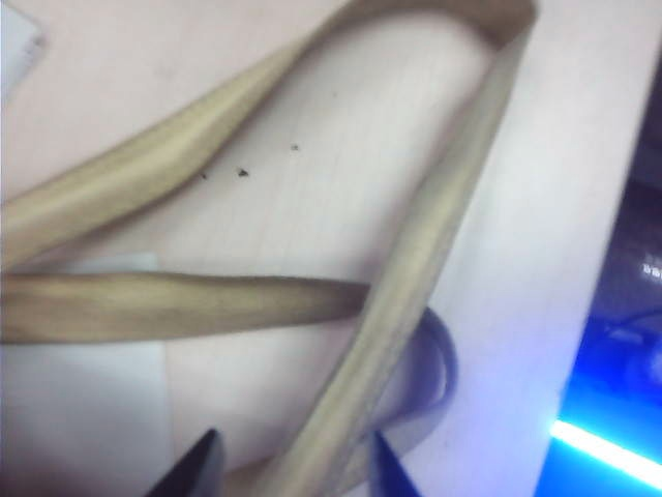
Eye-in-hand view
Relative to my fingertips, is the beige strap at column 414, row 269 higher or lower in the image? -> Higher
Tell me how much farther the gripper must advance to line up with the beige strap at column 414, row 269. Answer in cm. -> 7.6 centimetres
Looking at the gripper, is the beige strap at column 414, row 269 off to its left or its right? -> Right
